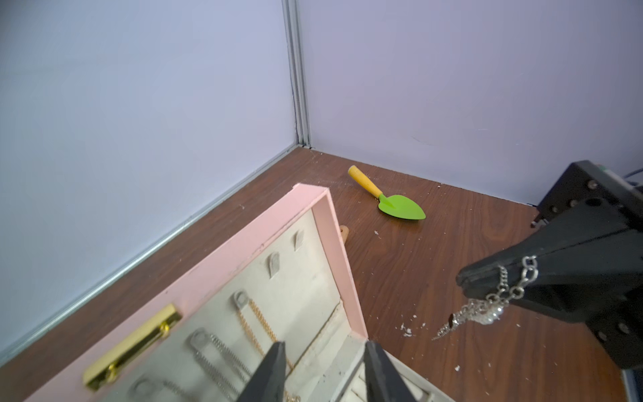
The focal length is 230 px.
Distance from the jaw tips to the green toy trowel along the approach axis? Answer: 376mm
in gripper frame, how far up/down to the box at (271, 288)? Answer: 22mm down
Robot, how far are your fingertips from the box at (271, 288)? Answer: 67mm
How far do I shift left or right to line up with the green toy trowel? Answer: 159mm to the right
